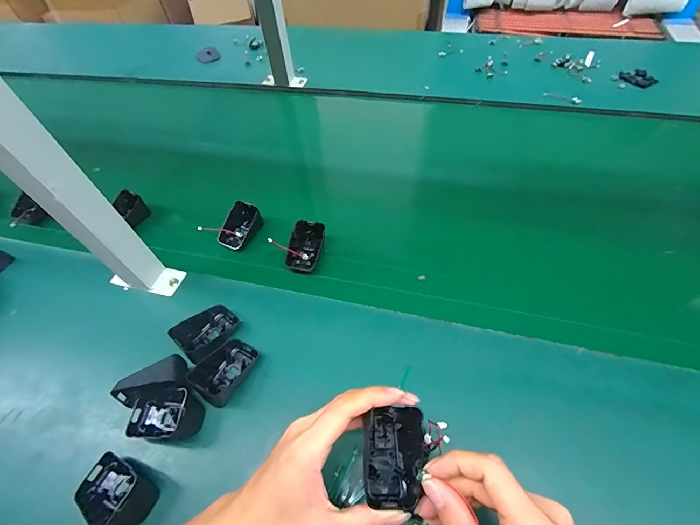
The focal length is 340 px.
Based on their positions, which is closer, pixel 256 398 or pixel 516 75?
pixel 256 398

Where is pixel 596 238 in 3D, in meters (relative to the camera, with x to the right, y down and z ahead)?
(0.361, -0.036, 0.495)

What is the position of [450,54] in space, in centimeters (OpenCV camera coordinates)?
(24.3, -50.2, 81.4)

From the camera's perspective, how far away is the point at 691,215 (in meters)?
0.495

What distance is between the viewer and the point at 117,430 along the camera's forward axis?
0.355 metres

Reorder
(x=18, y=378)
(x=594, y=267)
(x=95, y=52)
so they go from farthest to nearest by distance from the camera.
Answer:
(x=95, y=52)
(x=594, y=267)
(x=18, y=378)

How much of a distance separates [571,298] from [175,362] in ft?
1.649

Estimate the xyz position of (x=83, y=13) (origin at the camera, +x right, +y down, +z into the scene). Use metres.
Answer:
(-1.088, -1.020, 1.380)

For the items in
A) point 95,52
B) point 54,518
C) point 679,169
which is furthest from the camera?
point 95,52

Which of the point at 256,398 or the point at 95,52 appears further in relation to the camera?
the point at 95,52

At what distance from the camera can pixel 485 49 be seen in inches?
31.99

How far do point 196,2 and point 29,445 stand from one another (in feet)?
6.559

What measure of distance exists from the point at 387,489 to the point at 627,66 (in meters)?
0.959

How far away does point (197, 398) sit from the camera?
0.368 meters

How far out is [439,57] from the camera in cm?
81.5

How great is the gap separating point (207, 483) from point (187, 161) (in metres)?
0.581

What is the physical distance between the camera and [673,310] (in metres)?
0.411

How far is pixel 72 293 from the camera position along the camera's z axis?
46.6 cm

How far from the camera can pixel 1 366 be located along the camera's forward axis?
0.406 m

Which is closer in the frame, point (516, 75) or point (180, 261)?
point (180, 261)

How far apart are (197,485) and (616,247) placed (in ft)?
1.948

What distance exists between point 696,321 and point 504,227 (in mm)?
252

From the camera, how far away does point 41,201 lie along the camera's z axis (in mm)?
341
